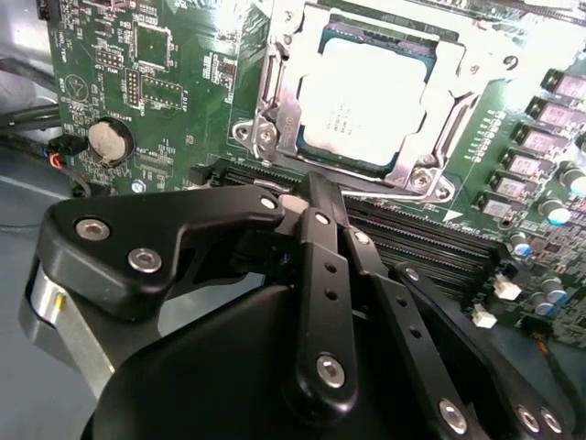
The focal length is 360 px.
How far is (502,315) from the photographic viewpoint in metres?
0.191

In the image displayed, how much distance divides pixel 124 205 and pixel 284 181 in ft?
0.326

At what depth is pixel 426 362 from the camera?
77mm

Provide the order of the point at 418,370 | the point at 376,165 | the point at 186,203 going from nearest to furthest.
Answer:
the point at 418,370
the point at 186,203
the point at 376,165

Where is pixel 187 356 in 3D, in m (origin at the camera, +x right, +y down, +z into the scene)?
(-0.018, 0.025, 0.064)

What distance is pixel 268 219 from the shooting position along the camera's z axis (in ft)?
0.358

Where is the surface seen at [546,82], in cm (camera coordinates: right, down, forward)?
(9.4, -5.0, 13.3)

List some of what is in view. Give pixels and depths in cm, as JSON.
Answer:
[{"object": "cpu", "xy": [364, 100], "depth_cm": 14.2}, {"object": "green motherboard", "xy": [165, 83], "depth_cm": 16.5}, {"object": "coin battery", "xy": [107, 141], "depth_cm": 18.0}]

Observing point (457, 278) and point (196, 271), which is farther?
point (457, 278)

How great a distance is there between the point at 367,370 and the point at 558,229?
134 millimetres

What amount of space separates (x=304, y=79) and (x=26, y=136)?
0.599 ft

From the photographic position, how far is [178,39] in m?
0.153

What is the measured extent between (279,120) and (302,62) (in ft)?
0.083

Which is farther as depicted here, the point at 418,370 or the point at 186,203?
the point at 186,203

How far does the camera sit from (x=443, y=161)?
0.152m

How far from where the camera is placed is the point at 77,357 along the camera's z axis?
7.2cm

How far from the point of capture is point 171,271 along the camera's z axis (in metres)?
0.074

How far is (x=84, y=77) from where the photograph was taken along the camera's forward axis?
0.563 feet
